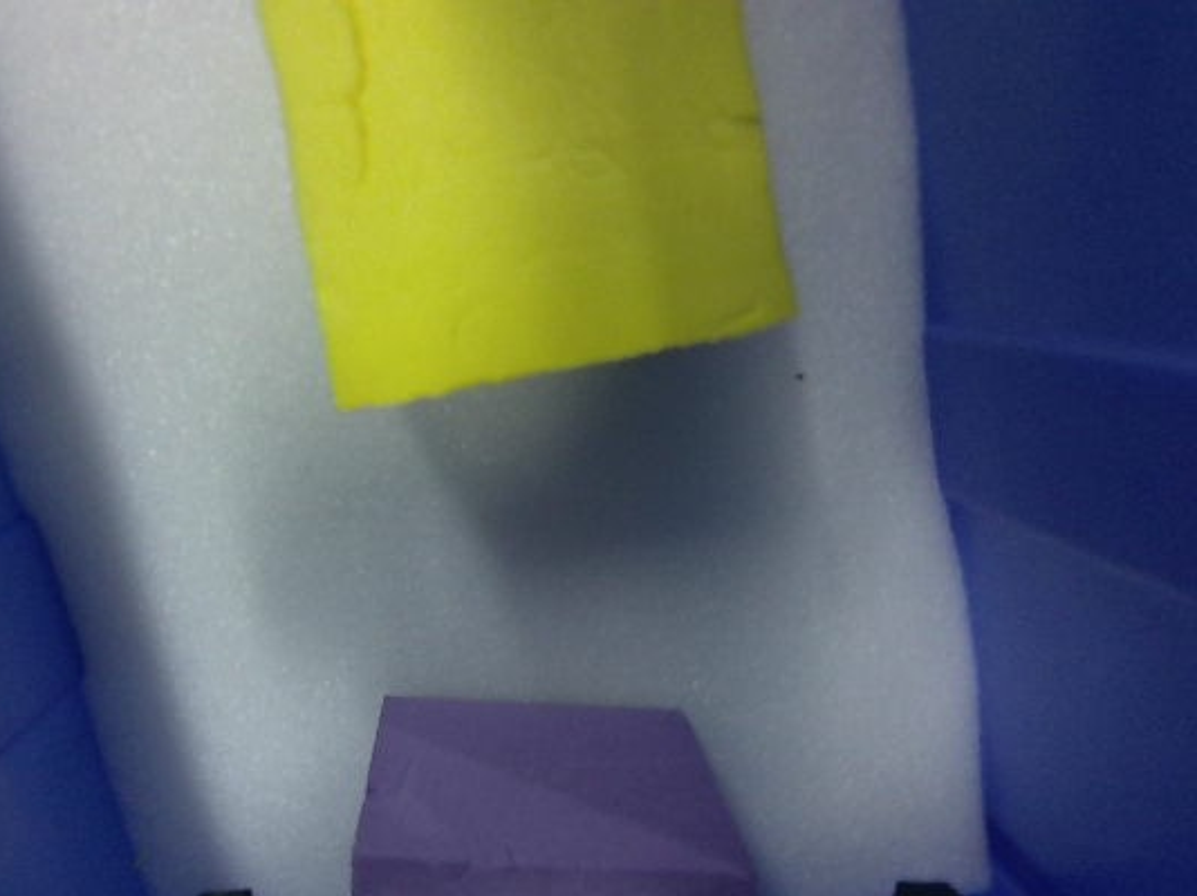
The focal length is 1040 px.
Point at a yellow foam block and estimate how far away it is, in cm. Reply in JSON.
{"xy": [534, 191], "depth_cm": 12.2}
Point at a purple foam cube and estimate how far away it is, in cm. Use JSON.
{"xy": [552, 883], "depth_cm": 15.2}
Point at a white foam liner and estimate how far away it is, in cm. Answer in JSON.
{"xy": [142, 449], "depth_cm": 19.1}
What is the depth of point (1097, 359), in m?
0.14
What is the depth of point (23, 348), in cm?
18.6
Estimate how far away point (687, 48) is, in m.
0.12
